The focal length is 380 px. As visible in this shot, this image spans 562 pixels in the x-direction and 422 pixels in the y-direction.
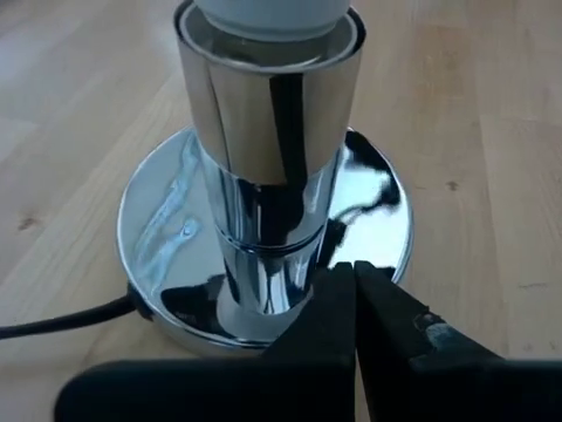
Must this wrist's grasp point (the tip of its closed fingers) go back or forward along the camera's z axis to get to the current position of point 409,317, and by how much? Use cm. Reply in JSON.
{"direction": "back", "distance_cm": 3.8}

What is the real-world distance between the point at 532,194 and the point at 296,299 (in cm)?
10.8

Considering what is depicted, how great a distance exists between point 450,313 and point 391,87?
0.124 meters

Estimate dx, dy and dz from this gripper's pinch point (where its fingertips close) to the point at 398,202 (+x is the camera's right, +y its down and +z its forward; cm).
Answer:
(2.3, -2.3, 3.2)

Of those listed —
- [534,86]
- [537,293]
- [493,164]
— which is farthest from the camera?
[534,86]

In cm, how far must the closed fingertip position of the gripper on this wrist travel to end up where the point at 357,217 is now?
3.4

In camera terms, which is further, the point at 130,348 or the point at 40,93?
the point at 40,93

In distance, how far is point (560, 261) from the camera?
12.6 centimetres

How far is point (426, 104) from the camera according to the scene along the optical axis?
18.4 cm

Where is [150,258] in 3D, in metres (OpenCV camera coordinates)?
(-0.043, 0.016, 0.131)

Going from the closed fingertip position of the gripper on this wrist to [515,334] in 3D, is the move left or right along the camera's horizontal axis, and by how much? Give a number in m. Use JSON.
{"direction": "right", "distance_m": 0.053}

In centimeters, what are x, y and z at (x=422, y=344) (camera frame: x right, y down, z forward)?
(2.3, 2.2, 6.0)

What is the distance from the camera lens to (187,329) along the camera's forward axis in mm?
115

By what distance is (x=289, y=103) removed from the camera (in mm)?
73

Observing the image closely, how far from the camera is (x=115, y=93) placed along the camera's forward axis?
200mm

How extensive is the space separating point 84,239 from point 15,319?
3.2 cm

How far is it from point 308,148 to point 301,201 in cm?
1.6

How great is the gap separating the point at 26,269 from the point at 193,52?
0.359 ft

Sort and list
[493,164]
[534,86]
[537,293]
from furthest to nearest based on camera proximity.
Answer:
[534,86]
[493,164]
[537,293]

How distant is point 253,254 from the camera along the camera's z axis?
10.6 centimetres

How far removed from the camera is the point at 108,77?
0.685ft

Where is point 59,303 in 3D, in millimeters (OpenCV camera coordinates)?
(-71, 30, 129)

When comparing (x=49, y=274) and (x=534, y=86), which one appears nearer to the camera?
(x=49, y=274)

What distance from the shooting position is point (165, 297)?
122 millimetres

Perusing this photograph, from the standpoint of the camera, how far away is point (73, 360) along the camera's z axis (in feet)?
0.389

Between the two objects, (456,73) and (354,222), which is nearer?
(354,222)

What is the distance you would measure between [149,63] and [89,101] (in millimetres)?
40
